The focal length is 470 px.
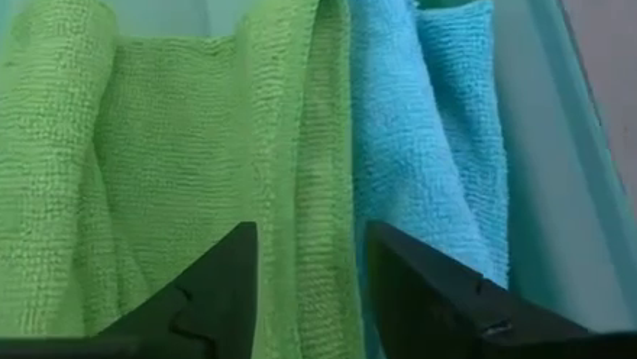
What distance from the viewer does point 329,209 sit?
12.2 centimetres

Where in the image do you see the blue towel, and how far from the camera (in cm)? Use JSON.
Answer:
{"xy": [430, 142], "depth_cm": 13.0}

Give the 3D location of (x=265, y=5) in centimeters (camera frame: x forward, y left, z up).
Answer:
(13.6, 1.6, 5.2)

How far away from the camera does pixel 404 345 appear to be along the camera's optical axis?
0.086 m

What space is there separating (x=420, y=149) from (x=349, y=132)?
0.019 metres

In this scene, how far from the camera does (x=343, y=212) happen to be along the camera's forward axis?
0.123 metres

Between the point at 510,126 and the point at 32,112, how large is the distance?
0.481ft

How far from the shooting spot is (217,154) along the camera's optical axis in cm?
15.8

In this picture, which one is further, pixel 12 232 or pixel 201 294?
pixel 12 232

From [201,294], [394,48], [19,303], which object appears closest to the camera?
[201,294]

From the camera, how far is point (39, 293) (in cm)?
11.3

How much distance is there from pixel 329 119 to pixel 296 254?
37 mm

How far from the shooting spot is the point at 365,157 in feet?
0.433

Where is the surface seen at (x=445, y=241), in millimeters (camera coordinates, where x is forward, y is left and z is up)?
(123, -31, -15)

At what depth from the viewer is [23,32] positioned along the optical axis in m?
0.132

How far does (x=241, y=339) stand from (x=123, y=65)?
0.121 metres

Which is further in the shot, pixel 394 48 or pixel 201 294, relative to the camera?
pixel 394 48

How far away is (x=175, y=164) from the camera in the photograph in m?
0.156
